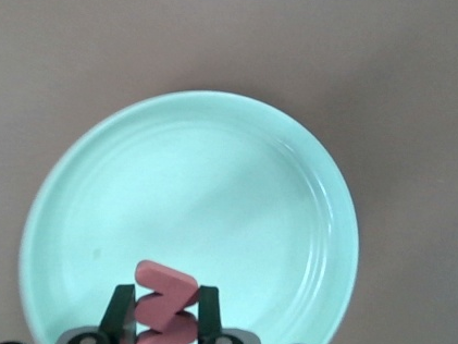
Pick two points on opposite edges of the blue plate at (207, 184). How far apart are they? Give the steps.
Real size ~ 19.1 cm
Opposite edges: (28, 219), (355, 225)
Apparent size = sqrt((355 - 28)**2 + (225 - 219)**2) = 327 px
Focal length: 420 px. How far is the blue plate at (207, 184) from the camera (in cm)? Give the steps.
Distance = focal length * real size / apparent size = 420 * 19.1 / 327 = 24.5 cm
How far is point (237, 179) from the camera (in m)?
0.26
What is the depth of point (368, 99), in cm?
27.8
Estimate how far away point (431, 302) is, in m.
0.30
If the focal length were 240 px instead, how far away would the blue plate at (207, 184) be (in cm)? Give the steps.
Distance = focal length * real size / apparent size = 240 * 19.1 / 327 = 14.0 cm
